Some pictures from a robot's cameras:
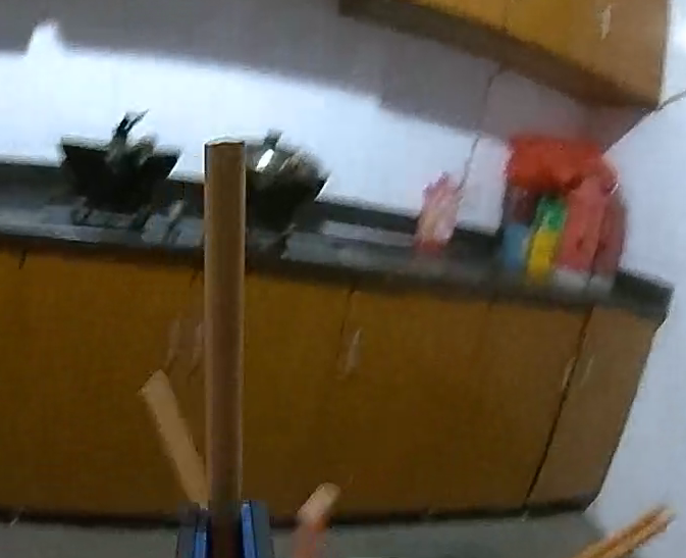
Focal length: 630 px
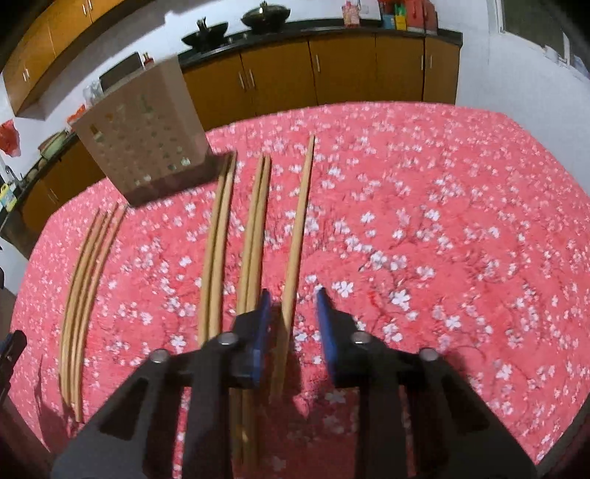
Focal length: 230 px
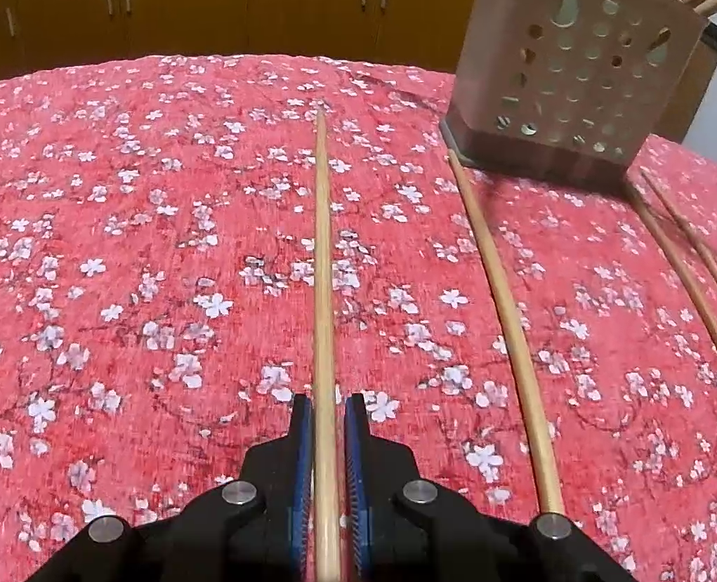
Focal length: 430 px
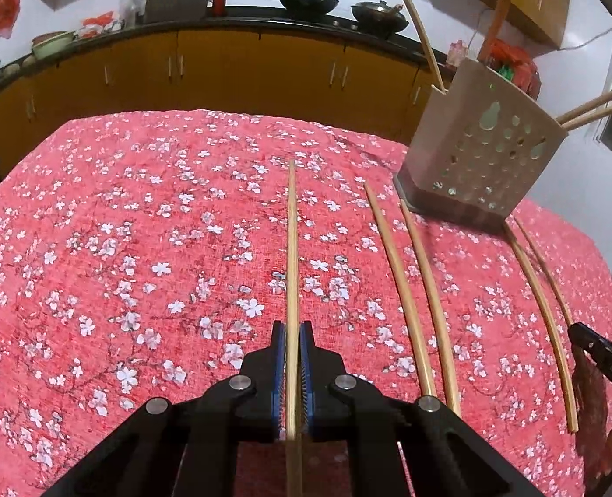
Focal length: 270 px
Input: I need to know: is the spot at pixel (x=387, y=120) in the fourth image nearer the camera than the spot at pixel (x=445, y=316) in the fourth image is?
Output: No.
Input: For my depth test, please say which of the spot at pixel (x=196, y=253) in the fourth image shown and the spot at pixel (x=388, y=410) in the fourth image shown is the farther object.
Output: spot at pixel (x=196, y=253) in the fourth image shown
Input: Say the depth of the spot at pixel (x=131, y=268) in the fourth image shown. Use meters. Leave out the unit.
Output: 0.13
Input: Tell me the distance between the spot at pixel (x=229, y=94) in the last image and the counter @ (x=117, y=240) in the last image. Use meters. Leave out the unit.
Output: 1.23
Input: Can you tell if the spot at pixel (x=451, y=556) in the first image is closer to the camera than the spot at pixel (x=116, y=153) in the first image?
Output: No.
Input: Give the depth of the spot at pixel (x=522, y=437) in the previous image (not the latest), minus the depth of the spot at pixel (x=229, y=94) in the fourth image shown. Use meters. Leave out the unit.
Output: -0.97
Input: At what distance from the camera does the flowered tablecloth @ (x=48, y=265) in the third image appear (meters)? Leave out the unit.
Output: 0.15
